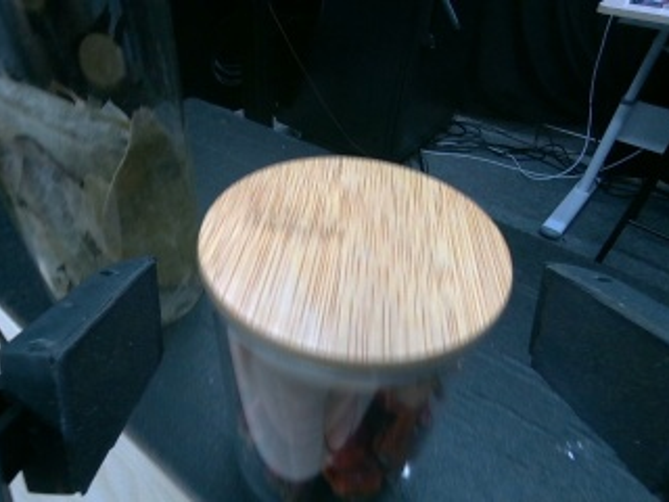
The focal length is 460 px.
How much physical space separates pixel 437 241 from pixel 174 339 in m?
0.121

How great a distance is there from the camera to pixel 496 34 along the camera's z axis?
76.31 inches

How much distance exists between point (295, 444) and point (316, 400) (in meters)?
0.021

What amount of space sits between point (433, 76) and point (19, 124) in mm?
1822

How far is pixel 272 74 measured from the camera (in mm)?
1704

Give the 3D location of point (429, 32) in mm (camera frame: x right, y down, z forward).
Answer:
(311, -719, 1512)

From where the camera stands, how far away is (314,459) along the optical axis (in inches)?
4.14

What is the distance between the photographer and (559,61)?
188.2 centimetres

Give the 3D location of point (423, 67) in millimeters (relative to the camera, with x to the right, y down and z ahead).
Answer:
(314, -653, 1640)

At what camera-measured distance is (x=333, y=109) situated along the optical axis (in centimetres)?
174.7

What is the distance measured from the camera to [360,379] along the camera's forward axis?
81 millimetres

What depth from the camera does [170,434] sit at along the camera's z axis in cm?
14.8

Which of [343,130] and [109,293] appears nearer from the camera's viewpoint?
[109,293]

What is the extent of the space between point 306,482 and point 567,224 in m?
1.792

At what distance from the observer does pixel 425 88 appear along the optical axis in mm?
1759

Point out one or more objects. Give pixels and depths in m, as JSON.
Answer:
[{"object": "wooden lid", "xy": [354, 256], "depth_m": 0.095}]

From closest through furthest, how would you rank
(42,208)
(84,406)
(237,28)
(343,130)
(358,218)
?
1. (84,406)
2. (358,218)
3. (42,208)
4. (237,28)
5. (343,130)

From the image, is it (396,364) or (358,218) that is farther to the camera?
(358,218)
